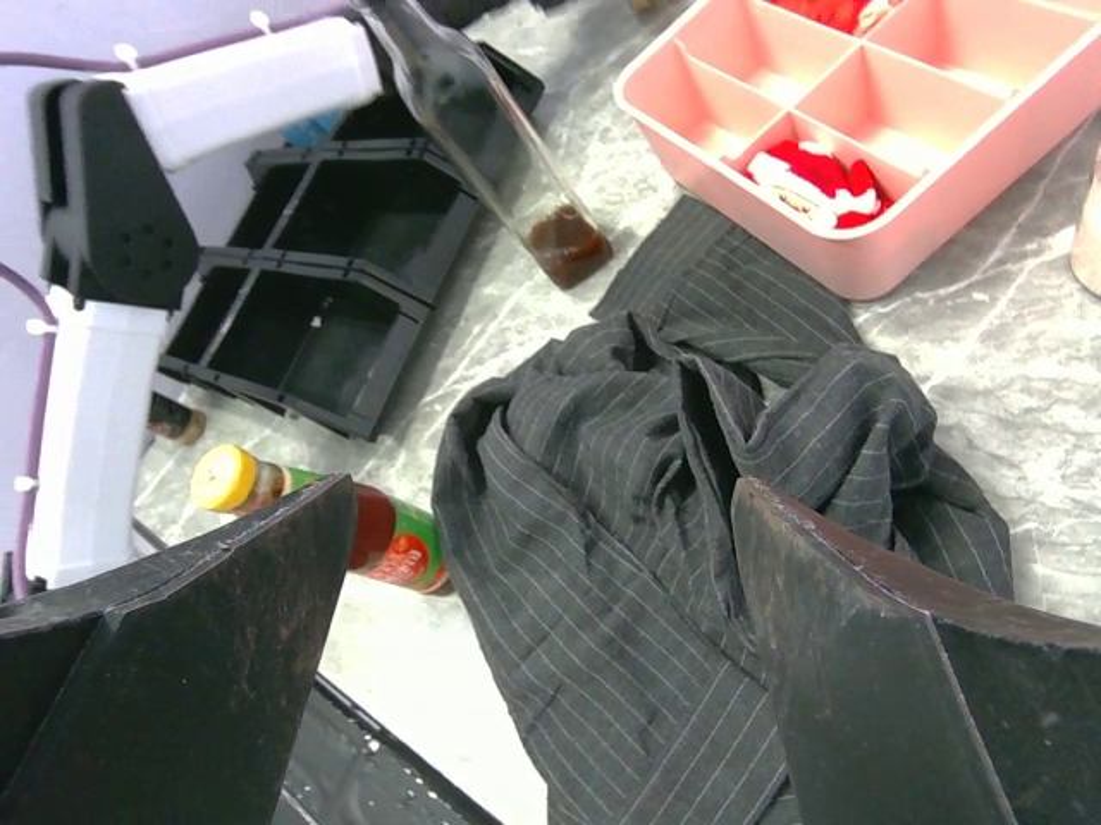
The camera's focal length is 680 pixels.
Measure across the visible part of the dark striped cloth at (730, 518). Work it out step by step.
Real size ~ 27.2 cm
Edge pixels: (513, 717), (899, 366)
Size in the image = sqrt((899 - 513)**2 + (717 - 366)**2) = 522 px
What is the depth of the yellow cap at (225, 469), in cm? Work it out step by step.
Real size ~ 3.2 cm
Edge pixels: (210, 509), (235, 447)
Size in the image = sqrt((235 - 210)**2 + (509 - 447)**2) = 67 px
Depth = focal length * real size / size in the image = 680 * 3.2 / 67 = 32.5 cm
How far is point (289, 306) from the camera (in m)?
0.635
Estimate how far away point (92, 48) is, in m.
0.640
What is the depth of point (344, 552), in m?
0.144
